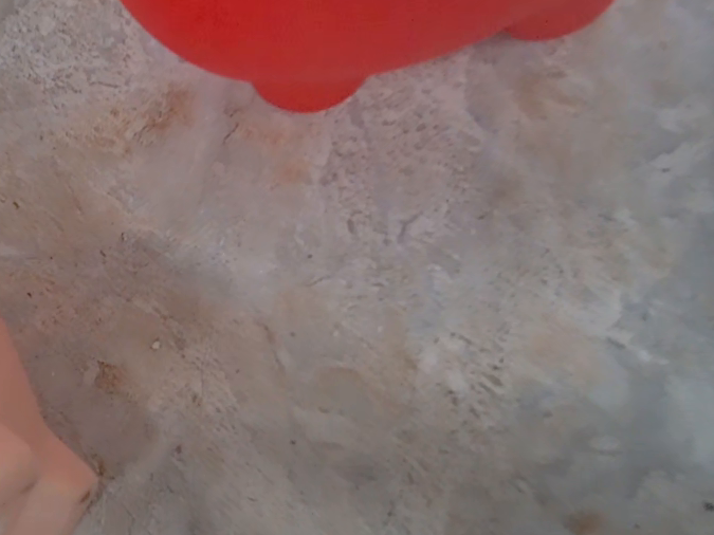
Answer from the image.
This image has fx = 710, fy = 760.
**How far is the point at (615, 437) from where the picture was taken in m?**
Approximately 0.155 m.

**how far away is the point at (453, 424) from the camera in this shot
Report lengths in m.**
Approximately 0.156 m.

**The point at (481, 25) or the point at (580, 331): which one is nearer the camera?**
The point at (481, 25).

**Between the point at (294, 443) and the point at (453, 424), what's the distance in m?**
Approximately 0.031 m.

**Depth to the point at (560, 256), please. Report lengths in m.**
Approximately 0.165 m.

